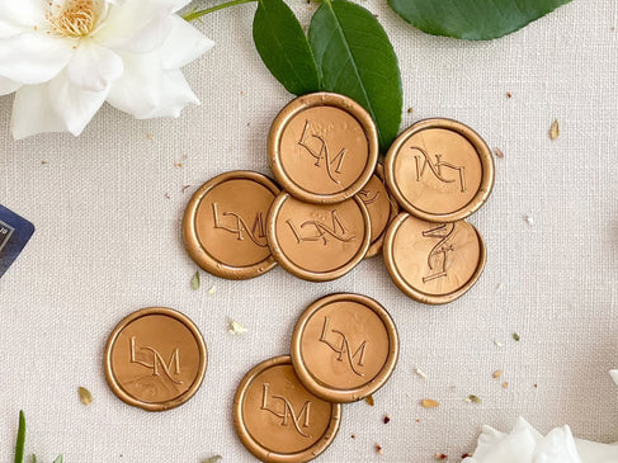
[request] What is the distance between the camera and the gold wax seal at 439,169 in millimetres?
[reply] about 301 mm
[request] Work out how far the surface at 124,409 is from the camera's viewpoint. Report lengths in millimetres.
[reply] about 307 mm
[request] Give the 3D distance separating the gold wax seal at 439,169 and the surface at 347,198. Report lengths in millimetres.
[reply] about 25 mm
[request] Tell me how far into the scene the surface at 347,198 sits, measured from the camera. Report lengths in millimetres.
[reply] about 297 mm
[request] I'd like the distance from the camera to the surface at 558,245. Report lengths in millimetres.
[reply] about 305 mm
[request] Give the depth of the surface at 485,6 relative to the camera. Report lengths in millimetres.
[reply] about 299 mm
